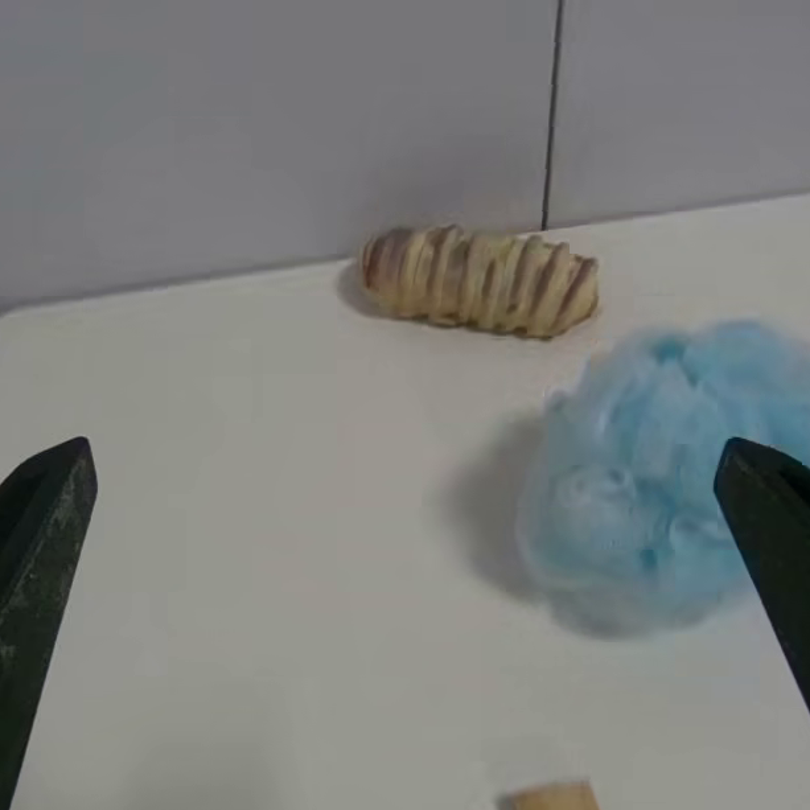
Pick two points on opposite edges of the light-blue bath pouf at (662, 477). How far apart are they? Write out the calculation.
True size ≈ 15.3 cm
Edge pixels: (548, 599), (794, 338)
Size in the image = sqrt((794 - 548)^2 + (599 - 338)^2) = 359 px
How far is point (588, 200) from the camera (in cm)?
55.4
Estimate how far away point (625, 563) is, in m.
0.342
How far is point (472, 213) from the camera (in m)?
0.555
